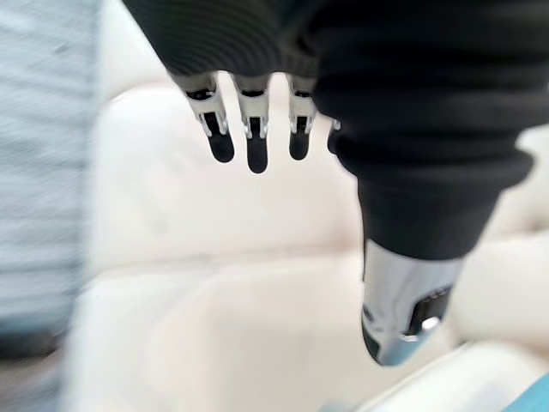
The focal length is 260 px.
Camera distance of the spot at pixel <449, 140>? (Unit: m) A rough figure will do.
0.05 m

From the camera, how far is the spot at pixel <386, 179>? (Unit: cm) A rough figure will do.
6 cm

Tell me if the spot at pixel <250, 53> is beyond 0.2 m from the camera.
no

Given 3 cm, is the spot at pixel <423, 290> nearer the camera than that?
no

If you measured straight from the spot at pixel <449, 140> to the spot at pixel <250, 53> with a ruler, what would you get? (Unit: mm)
53 mm

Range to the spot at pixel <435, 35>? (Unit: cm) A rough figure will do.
4 cm

